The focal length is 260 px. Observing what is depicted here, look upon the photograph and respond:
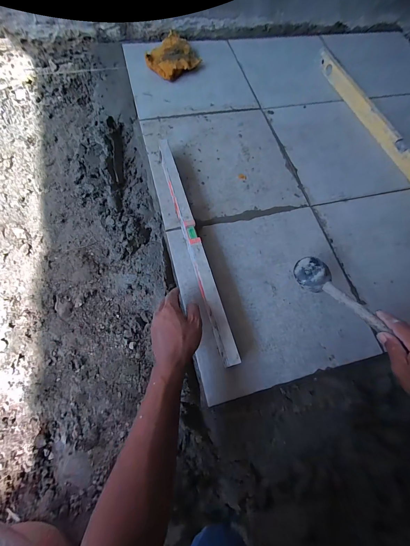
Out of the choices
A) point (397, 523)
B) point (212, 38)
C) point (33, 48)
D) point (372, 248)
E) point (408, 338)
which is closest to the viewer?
point (408, 338)

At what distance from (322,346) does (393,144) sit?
2.188ft

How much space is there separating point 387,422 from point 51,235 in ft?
2.911

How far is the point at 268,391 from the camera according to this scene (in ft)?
1.676

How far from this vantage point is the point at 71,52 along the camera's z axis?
36.89 inches

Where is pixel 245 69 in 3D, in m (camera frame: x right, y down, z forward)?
(0.148, -0.737, 0.943)

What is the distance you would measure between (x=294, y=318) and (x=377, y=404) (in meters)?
0.239

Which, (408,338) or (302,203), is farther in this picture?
(302,203)

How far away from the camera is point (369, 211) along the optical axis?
0.713m

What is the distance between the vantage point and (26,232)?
68.4 centimetres

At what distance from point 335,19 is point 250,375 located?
1.417 metres

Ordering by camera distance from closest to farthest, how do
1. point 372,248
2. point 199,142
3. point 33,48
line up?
point 372,248 → point 199,142 → point 33,48

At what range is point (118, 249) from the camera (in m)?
0.637

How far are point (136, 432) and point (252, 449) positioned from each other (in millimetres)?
256

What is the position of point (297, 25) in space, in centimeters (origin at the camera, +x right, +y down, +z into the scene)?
(36.8, -98.7, 103.8)

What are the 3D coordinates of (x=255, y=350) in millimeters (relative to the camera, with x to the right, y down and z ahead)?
(105, 161, 540)

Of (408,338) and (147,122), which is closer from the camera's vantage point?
(408,338)

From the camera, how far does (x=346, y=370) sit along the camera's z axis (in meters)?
0.573

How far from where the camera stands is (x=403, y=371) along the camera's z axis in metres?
0.376

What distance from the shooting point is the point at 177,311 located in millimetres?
438

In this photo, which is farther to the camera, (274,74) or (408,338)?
(274,74)

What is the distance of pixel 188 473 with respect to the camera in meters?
0.462

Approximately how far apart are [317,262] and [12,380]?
0.637m
